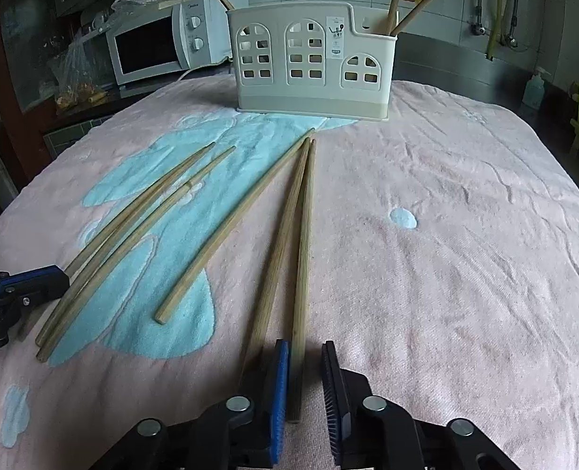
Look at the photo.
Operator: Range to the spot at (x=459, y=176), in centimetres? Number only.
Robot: 22.5
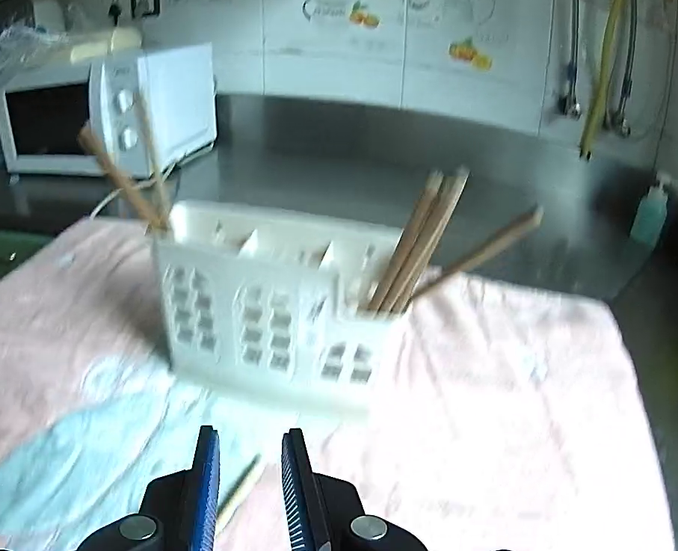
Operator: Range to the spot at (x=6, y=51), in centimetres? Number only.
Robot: 72.0
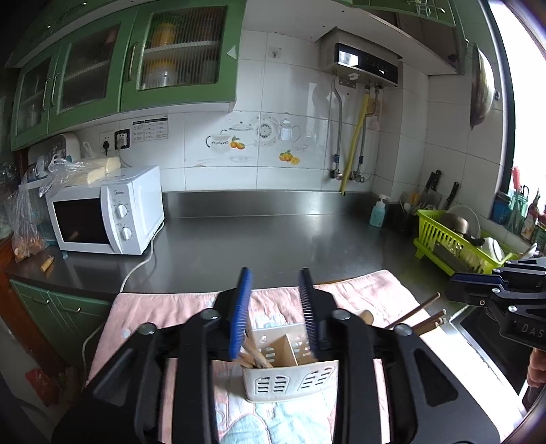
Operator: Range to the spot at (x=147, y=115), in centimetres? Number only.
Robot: 70.5
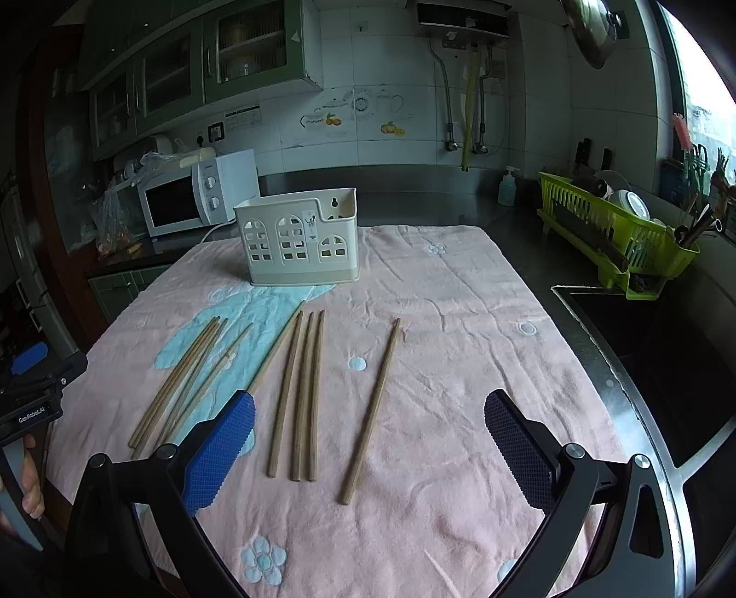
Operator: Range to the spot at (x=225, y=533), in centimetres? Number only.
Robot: 15.5
